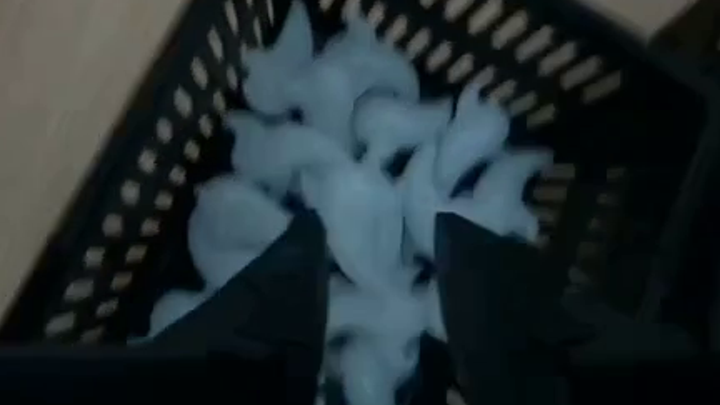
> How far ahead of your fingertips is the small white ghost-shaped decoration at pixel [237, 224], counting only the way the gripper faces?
0.9 inches
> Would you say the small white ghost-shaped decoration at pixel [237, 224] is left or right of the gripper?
left
